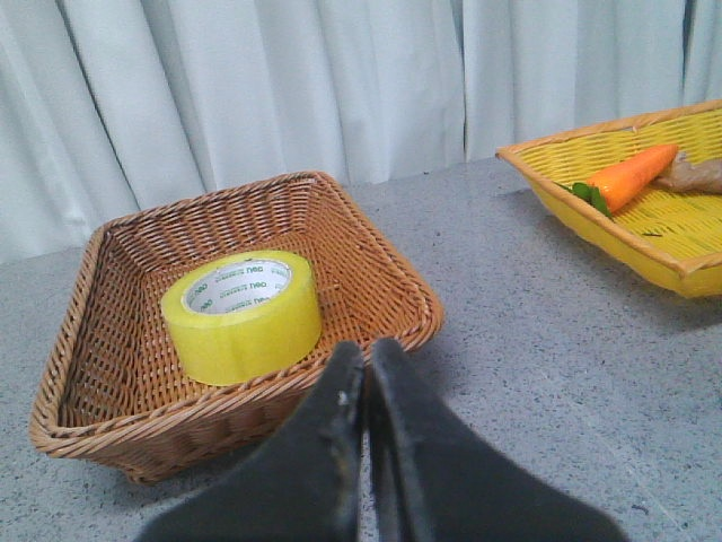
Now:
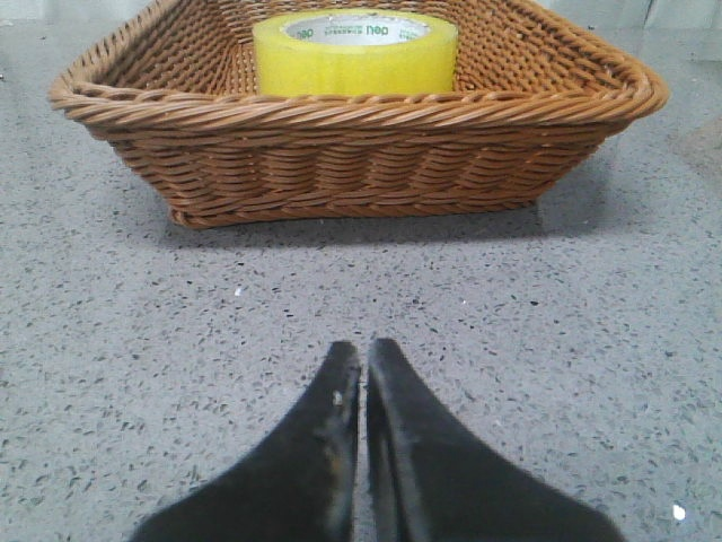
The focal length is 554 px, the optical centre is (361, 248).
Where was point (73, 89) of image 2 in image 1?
[50, 434]
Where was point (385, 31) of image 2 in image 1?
[260, 269]
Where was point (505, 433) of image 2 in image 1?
out of view
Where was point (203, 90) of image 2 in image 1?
[129, 344]
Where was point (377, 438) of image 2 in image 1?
on the gripper
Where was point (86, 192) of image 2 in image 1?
[57, 471]
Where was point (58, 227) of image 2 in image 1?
[45, 513]
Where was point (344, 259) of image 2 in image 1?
hidden
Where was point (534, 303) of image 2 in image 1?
hidden
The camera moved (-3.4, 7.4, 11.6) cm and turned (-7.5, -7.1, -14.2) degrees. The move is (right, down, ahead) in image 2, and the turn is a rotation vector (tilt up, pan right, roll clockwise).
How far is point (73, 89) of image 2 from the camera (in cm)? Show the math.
In image 1: (50, 434)
Lens distortion: small
Without the rotation = (50, 434) rotated by (7.5, 7.1, 14.2) degrees = (117, 282)
Parallax in y = 282 − 89 = 193 px
Pixels from centre = 282 − 248 = 34 px
Depth = (focal length × move down − pixels from centre × move ahead) / parallax = (554 × 7.4 − 34 × 11.6) / 193 = (4099.6 − 394.4) / 193 = 3705.2 / 193 = 19.2 cm
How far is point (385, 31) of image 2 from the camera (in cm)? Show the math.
In image 1: (260, 269)
Lens distortion: small
Without the rotation = (260, 269) rotated by (7.5, 7.1, 14.2) degrees = (336, 180)
Parallax in y = 180 − 31 = 149 px
Pixels from centre = 180 − 248 = -68 px
Depth = (focal length × move down − pixels from centre × move ahead) / parallax = (554 × 7.4 − (-68) × 11.6) / 149 = (4099.6 − (-788.8)) / 149 = 4888.4 / 149 = 32.8 cm
